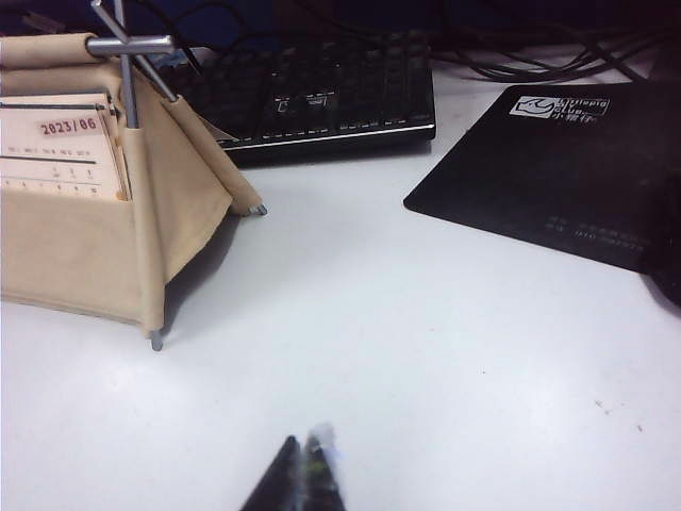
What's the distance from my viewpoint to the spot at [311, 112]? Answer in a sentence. The range from the camera to the spot at [311, 112] is 15.8 inches.
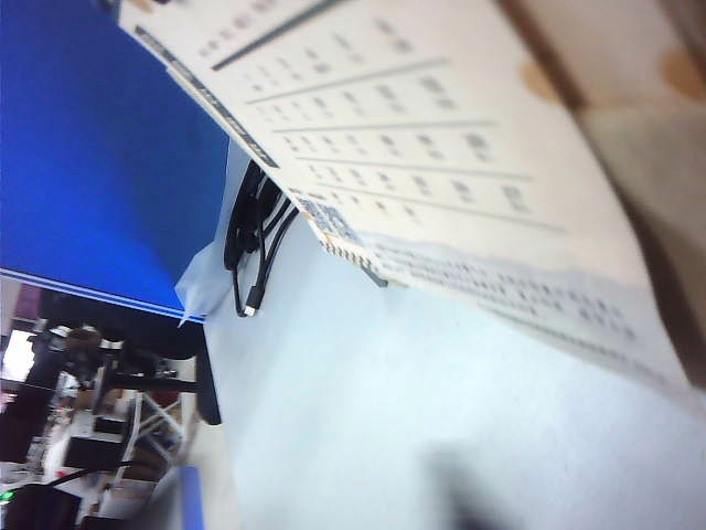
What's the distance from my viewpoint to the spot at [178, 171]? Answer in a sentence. The range from the camera to the spot at [178, 171] is 20.2 inches.
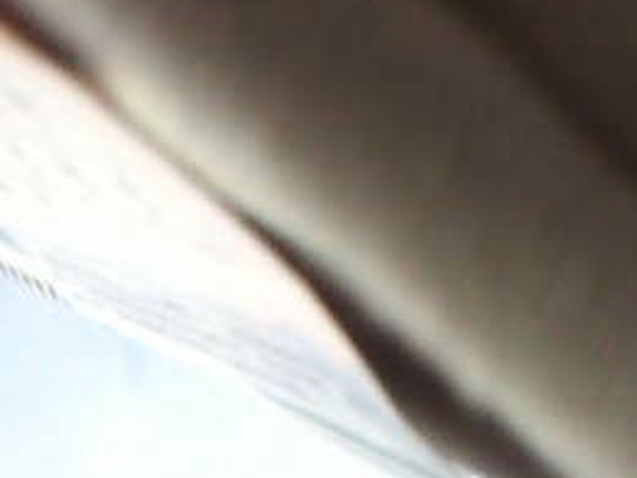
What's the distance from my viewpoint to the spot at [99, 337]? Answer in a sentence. The range from the camera to the spot at [99, 337] is 9.7 inches.
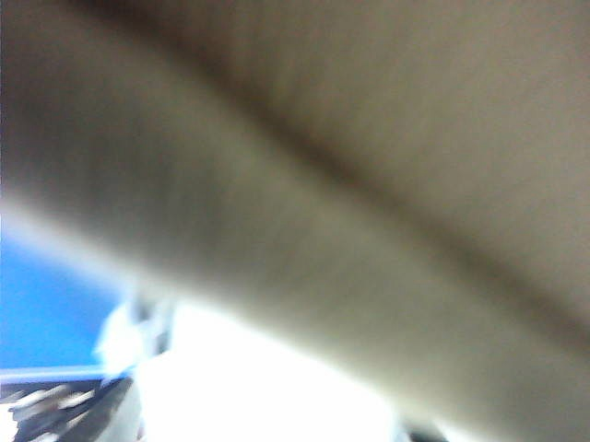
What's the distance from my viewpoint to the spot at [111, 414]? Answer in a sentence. The range from the camera to the spot at [111, 414] is 3.3 inches.
